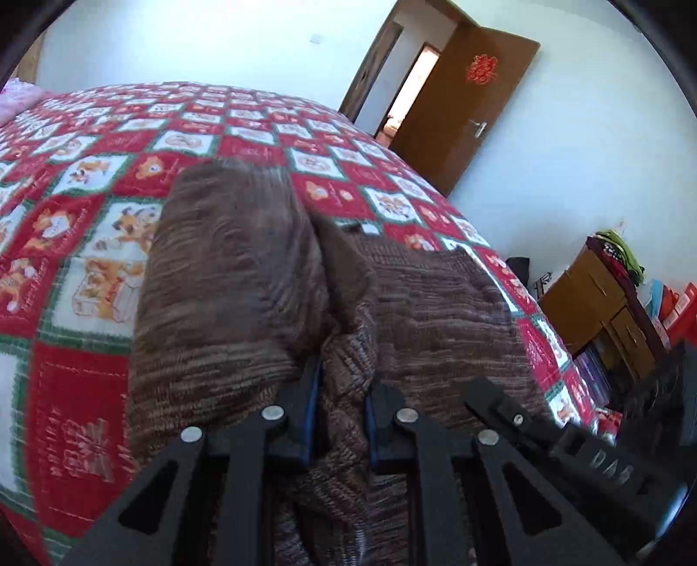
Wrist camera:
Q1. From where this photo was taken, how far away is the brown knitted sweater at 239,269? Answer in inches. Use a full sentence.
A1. Seen from the camera, the brown knitted sweater at 239,269 lies at a depth of 4.6 inches.

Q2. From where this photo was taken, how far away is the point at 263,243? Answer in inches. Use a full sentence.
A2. Seen from the camera, the point at 263,243 lies at a depth of 5.3 inches.

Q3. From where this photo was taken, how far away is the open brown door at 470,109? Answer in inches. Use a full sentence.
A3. Seen from the camera, the open brown door at 470,109 lies at a depth of 62.1 inches.

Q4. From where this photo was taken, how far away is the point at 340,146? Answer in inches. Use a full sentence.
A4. Seen from the camera, the point at 340,146 lies at a depth of 18.9 inches.

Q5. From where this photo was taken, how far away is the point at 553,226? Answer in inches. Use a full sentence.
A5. Seen from the camera, the point at 553,226 lies at a depth of 50.4 inches.

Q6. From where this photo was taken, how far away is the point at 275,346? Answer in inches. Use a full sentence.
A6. Seen from the camera, the point at 275,346 lies at a depth of 4.3 inches.

